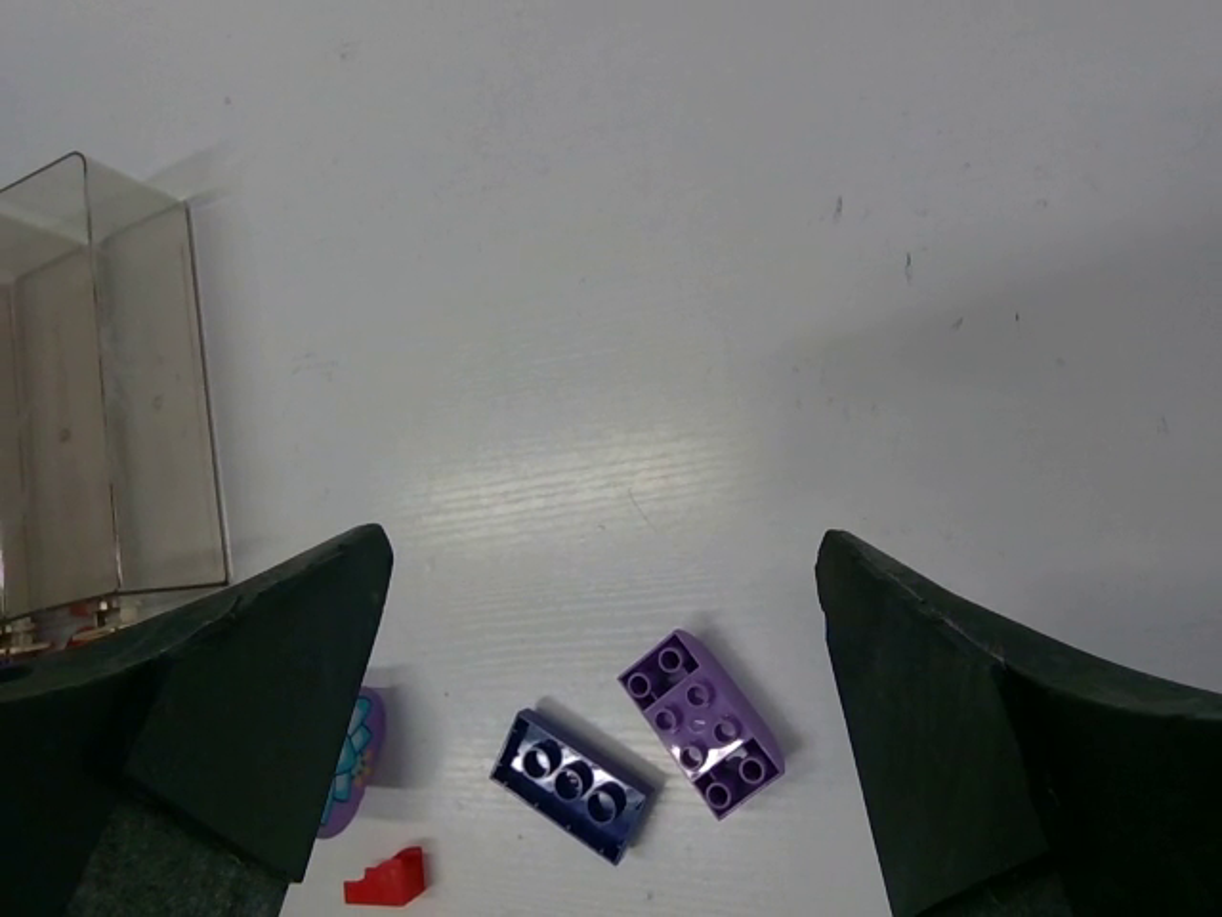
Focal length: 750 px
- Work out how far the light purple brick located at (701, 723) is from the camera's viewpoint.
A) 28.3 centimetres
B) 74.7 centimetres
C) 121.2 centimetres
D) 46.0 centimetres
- A
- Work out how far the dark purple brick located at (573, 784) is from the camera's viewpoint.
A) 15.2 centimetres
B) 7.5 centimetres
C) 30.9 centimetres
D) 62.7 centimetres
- C
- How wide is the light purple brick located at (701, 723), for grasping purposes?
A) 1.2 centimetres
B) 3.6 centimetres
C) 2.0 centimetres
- B
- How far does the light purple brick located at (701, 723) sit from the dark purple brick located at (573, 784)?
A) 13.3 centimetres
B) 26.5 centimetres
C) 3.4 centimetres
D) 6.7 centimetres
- D
